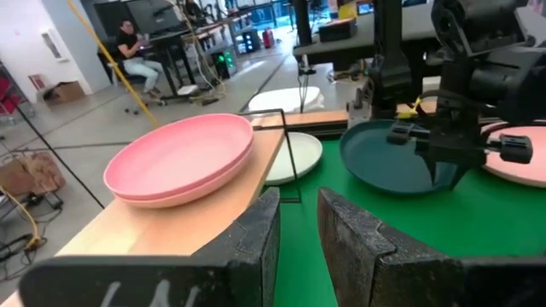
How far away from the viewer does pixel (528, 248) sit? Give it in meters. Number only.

0.337

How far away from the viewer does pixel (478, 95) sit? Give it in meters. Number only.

0.337

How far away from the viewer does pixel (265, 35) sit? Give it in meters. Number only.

4.948

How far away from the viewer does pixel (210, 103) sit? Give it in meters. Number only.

3.605

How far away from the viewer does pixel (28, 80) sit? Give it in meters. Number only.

5.154

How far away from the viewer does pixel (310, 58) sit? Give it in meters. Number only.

0.982

